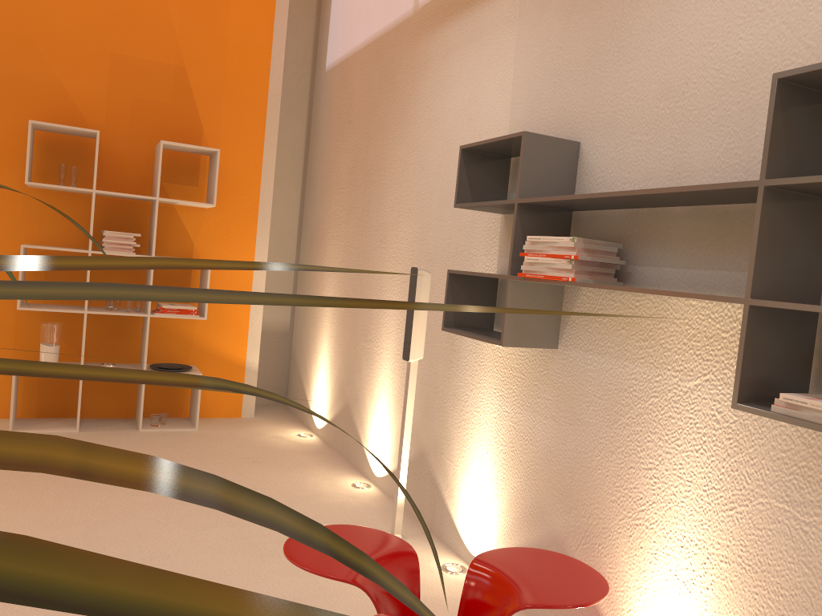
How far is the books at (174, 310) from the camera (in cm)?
504.8
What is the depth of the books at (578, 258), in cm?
243.6
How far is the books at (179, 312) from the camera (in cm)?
504.3
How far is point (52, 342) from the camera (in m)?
4.712
